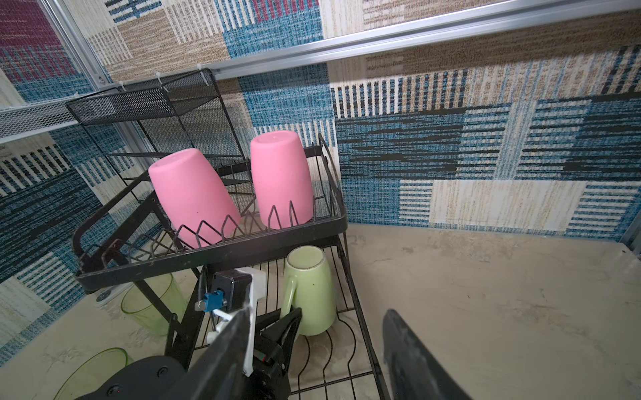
In Hebrew reading order, which of the pale-green mug or the pink cup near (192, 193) would be read first?
Answer: the pale-green mug
Which half of the frame is the worse place to drop a tool that must not touch the pink cup, right or left?
Answer: left
If the photo were flipped upside down, which of the pale-green mug or the pink cup would end up nearer the bottom edge?
Answer: the pink cup
